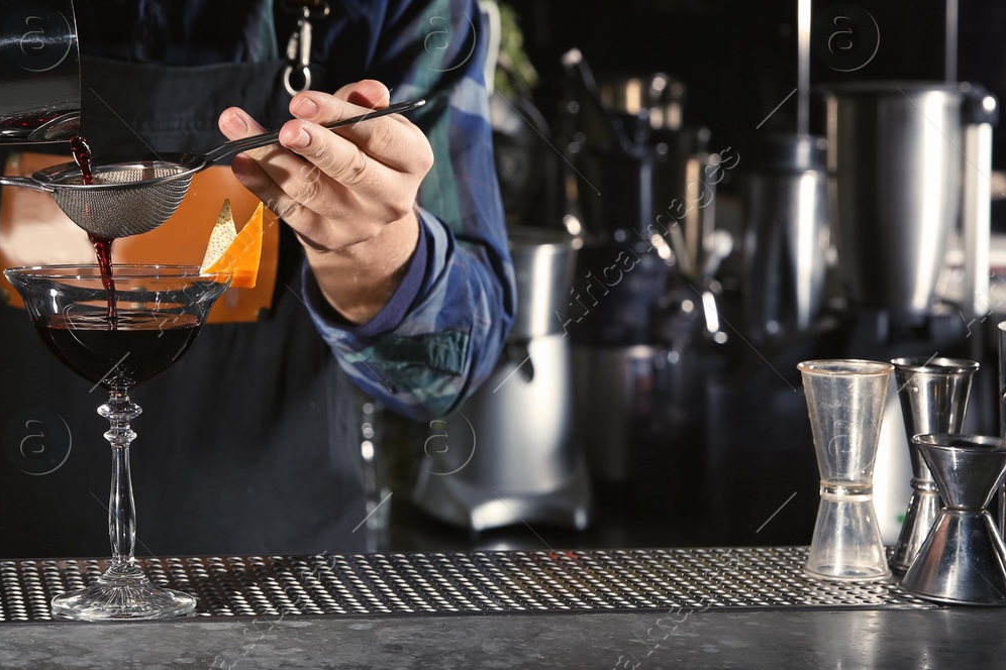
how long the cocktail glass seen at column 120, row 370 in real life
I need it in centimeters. around 16.2 centimeters
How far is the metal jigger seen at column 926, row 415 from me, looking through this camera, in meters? around 1.115 meters
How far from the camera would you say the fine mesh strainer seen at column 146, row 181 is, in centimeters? around 115.0 centimeters
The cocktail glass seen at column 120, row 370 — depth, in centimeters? around 109.8 centimeters
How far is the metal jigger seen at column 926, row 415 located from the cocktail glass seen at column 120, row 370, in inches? around 14.9 inches
